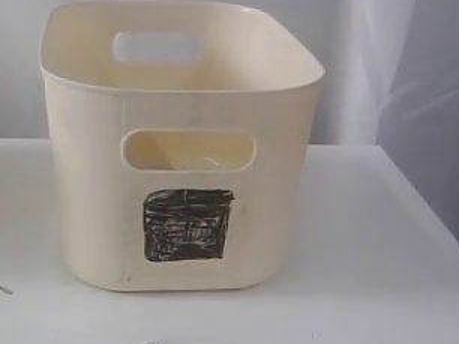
Query: I'm wondering whether the circle bin at (179, 153) is less wide than 30cm.
Result: yes
